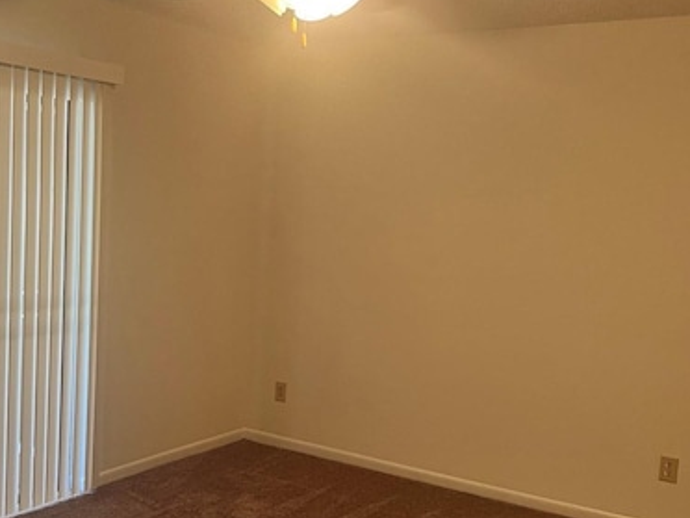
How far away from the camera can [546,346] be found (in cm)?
385

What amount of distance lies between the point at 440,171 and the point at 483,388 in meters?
1.05

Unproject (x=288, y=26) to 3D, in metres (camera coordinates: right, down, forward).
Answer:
(-0.27, -1.10, 4.02)

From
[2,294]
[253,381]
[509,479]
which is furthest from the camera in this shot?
[253,381]

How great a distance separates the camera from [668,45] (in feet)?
11.7

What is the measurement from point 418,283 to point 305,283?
2.20ft

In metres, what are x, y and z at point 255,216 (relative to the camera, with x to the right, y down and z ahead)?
(-0.50, -0.23, 4.63)

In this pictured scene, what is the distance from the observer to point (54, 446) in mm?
3522

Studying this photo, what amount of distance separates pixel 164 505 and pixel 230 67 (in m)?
2.22

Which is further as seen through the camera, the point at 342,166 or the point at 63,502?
the point at 342,166

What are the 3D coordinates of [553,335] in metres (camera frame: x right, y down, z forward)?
(0.93, 0.34, 3.83)

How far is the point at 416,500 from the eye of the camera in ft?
12.7

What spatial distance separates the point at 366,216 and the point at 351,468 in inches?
51.1

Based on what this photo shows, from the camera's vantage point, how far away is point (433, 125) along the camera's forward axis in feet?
13.4

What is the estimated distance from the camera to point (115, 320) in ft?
12.5

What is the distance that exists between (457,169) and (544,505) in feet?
5.26

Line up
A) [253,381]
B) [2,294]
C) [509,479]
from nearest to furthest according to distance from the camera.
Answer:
[2,294] → [509,479] → [253,381]

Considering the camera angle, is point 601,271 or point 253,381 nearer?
point 601,271

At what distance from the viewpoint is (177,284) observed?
4.15 m

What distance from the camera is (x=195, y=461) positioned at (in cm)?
421

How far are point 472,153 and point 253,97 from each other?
1.27 meters

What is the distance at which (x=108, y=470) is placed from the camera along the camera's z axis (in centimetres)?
380

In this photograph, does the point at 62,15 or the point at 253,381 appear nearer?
the point at 62,15
